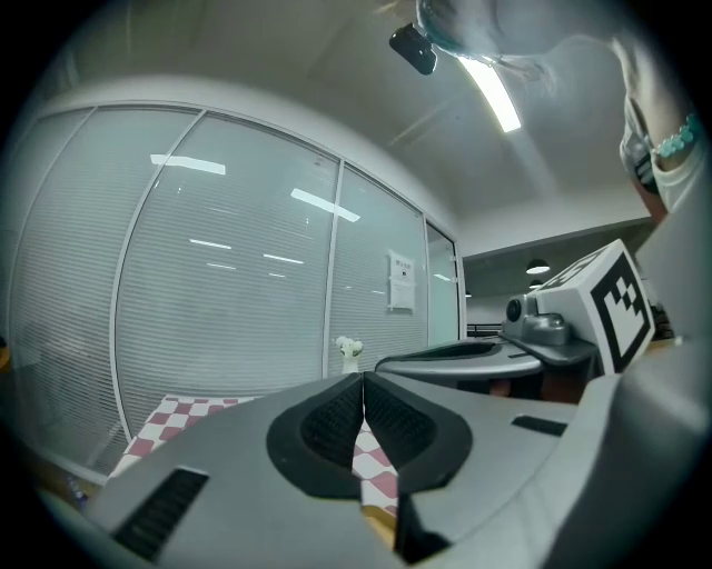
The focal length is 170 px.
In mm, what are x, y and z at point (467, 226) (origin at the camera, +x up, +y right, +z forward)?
(964, 1767, 2336)

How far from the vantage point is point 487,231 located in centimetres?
208.0

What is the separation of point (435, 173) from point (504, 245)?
1.460 metres

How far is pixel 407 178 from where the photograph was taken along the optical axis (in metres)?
1.717

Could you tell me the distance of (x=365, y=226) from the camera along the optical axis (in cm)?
121.9

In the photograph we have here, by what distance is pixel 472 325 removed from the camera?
18.501 ft

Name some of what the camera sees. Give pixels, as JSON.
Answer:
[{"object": "small grey housing", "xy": [542, 323]}, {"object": "teal bead bracelet", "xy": [675, 139]}]

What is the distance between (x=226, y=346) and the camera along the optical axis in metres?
0.625

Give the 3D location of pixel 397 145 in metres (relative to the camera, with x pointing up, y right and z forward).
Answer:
(1.686, 0.474, 1.626)

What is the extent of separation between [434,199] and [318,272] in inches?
79.40

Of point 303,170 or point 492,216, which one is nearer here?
point 303,170

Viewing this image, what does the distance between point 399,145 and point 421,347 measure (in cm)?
228.2

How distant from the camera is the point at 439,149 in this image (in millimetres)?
1781

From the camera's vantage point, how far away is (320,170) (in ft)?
3.440

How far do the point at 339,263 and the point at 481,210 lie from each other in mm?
2597

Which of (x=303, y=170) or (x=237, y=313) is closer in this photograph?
(x=237, y=313)

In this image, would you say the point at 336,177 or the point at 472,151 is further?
the point at 472,151

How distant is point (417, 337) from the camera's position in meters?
1.443
